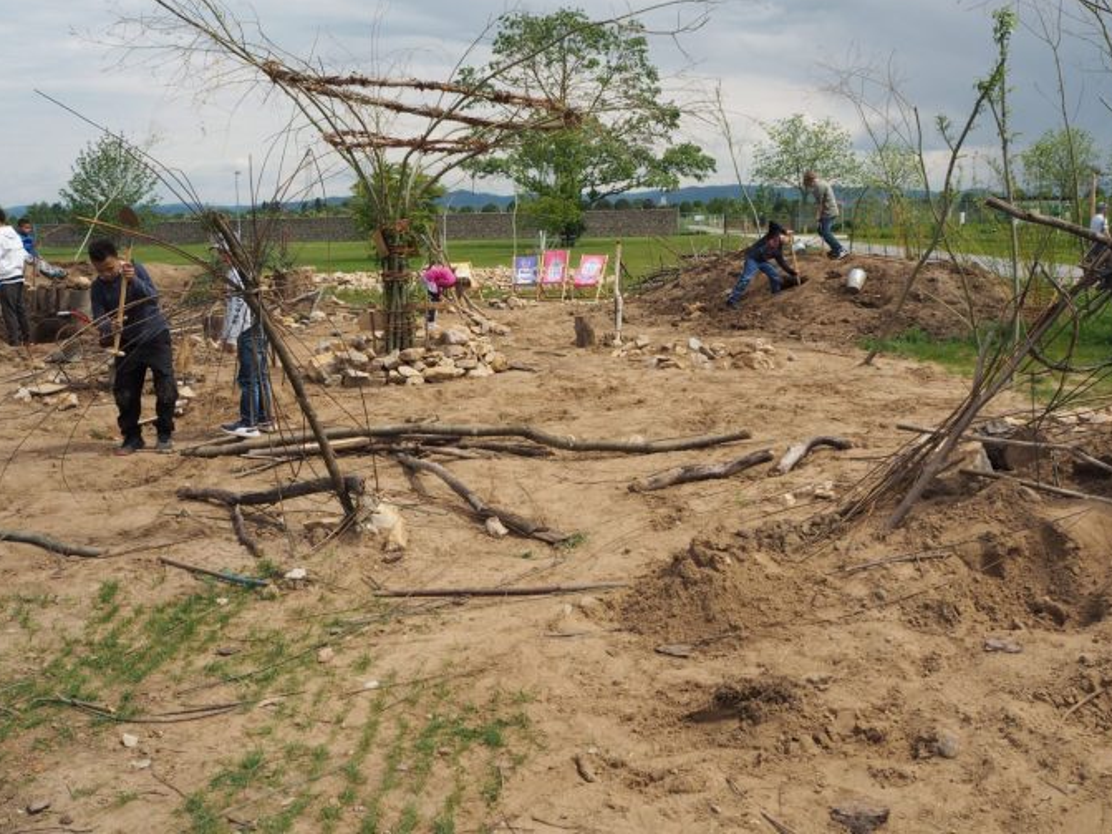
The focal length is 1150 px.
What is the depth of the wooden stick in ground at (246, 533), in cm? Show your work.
Endpoints: (231, 506), (256, 558)
Physical size ≈ 32.2 cm
Size in the image = √((256 − 231)² + (558 − 506)²) = 58 px
Depth = focal length × physical size ÷ size in the image = 1150 × 32.2 ÷ 58 = 638.4 cm
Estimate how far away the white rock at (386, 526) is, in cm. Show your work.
Endpoints: (386, 501), (386, 550)
Physical size ≈ 27.7 cm
Size in the image = 550 − 501 = 49 px
Depth = focal length × physical size ÷ size in the image = 1150 × 27.7 ÷ 49 = 650.1 cm
